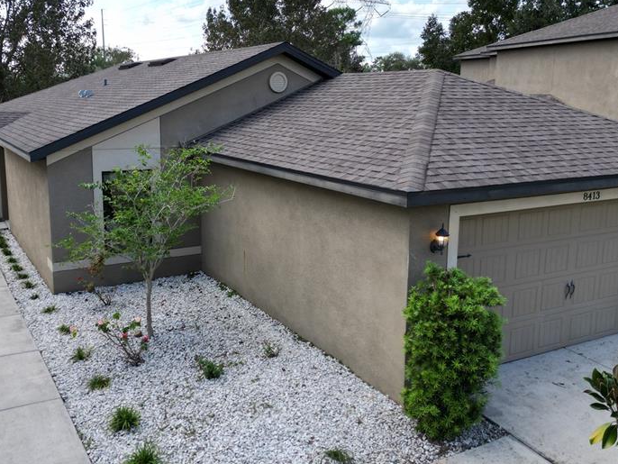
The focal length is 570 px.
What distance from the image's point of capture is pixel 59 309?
9.90 metres

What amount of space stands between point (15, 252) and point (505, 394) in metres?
11.2

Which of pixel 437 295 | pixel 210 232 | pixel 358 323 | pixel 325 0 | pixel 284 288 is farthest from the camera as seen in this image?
pixel 325 0

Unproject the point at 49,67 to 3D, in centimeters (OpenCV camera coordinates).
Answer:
(-1467, -930, 3143)

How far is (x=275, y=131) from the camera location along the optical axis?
10.6 metres

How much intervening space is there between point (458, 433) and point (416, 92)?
5692 mm

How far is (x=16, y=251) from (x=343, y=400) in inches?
385

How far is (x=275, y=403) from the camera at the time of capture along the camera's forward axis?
23.1 ft

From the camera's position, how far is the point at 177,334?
29.4 feet

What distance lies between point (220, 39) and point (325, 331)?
39500mm

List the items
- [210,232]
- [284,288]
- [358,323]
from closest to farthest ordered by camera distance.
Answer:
[358,323], [284,288], [210,232]

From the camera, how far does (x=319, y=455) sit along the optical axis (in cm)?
603

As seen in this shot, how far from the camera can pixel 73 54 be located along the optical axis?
32390mm

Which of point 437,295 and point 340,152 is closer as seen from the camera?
point 437,295

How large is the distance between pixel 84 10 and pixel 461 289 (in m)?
33.4

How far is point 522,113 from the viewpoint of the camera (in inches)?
373

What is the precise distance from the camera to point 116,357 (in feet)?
26.7

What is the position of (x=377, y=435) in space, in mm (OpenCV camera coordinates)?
(749, 2226, 6440)

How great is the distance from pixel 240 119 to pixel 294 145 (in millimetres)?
3130

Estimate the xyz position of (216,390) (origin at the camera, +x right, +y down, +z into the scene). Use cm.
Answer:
(-117, 199, 729)

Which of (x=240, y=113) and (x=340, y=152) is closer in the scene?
(x=340, y=152)

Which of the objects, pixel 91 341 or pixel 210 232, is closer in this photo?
pixel 91 341

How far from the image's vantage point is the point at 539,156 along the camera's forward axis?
26.3ft
